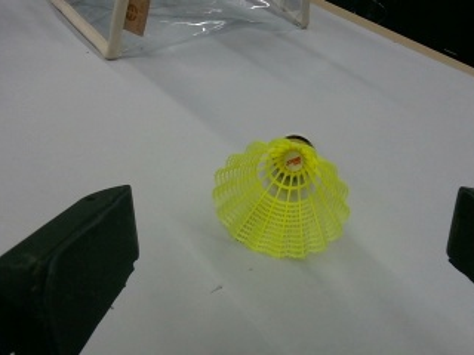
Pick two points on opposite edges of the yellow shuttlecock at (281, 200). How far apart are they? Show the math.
Real size ≈ 6.2 cm
Endpoints: (249, 147), (313, 251)
Size in pixels = sqrt((313 - 249)^2 + (251 - 147)^2) = 122 px
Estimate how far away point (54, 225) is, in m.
0.07
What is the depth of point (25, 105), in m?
0.23
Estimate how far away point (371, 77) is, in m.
0.33
